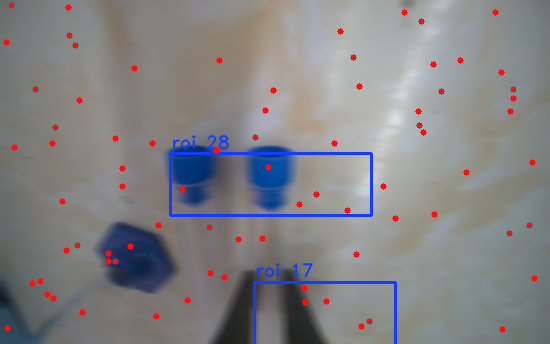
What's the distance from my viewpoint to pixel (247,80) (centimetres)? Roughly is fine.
approximately 7 cm
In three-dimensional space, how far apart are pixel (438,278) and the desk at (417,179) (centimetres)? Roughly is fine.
approximately 5 cm
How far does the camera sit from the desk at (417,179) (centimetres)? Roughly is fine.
approximately 7 cm
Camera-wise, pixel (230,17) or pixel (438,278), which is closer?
pixel (230,17)
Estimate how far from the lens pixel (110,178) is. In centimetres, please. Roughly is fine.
approximately 9 cm
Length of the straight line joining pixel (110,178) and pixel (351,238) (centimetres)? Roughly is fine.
approximately 11 cm
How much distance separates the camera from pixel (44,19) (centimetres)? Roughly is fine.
approximately 7 cm
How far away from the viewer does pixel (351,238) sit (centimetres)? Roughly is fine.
approximately 8 cm
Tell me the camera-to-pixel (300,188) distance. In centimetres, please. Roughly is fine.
approximately 8 cm
